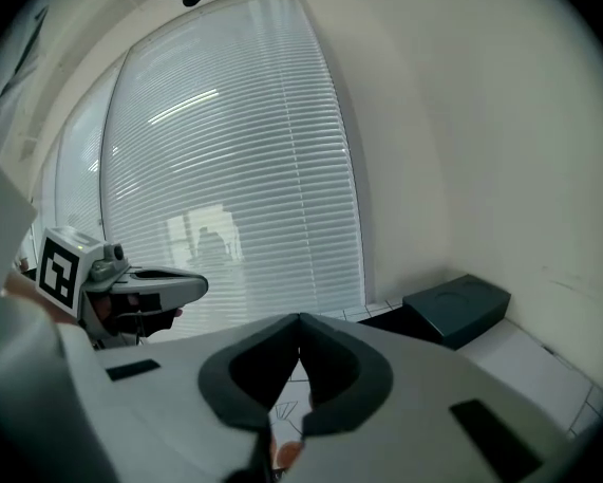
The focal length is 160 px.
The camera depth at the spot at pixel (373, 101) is three hundred fifty-two millimetres.
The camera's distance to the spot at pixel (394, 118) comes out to three hundred fifty-nine millimetres.
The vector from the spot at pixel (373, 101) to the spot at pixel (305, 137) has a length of two hundred thirty-four millimetres.
